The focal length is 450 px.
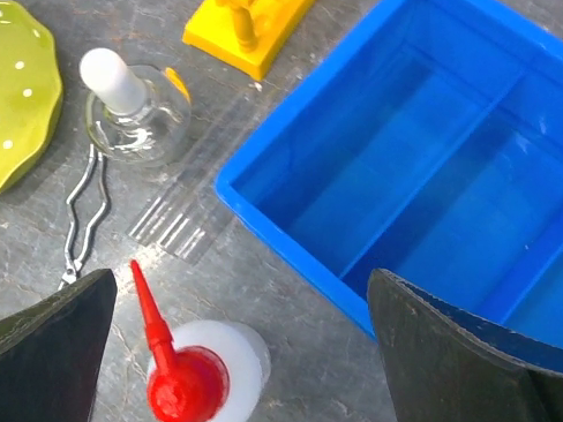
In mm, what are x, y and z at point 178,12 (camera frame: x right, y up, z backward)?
(-90, 172, -388)

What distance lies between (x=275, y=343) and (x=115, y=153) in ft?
0.570

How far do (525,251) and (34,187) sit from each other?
373mm

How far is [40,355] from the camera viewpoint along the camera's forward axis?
0.093 m

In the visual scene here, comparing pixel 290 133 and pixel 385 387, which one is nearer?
pixel 290 133

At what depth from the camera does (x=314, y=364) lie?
12.31 inches

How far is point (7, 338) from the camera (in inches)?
3.39

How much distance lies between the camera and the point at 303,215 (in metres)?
0.335

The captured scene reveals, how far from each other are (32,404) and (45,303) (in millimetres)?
27

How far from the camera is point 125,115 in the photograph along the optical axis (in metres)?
0.294

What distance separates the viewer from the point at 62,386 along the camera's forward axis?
104 millimetres

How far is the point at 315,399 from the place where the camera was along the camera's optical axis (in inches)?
12.09

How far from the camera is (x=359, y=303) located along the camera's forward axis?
0.784ft

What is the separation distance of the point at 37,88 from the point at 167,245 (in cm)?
17.7

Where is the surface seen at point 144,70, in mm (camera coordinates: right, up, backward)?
(-98, 100, -318)

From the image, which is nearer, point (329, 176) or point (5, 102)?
point (329, 176)

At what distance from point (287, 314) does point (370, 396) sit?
0.255 feet

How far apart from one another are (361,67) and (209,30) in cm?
13.6

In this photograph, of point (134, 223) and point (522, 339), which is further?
point (134, 223)

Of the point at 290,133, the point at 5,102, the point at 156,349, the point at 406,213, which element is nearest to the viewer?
the point at 156,349

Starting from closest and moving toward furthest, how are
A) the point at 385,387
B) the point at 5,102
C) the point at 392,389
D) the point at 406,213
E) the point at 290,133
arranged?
the point at 392,389
the point at 290,133
the point at 385,387
the point at 406,213
the point at 5,102

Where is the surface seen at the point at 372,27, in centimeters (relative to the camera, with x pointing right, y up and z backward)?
(5.4, 11.2, -28.1)

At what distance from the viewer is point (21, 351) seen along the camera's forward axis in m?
0.084
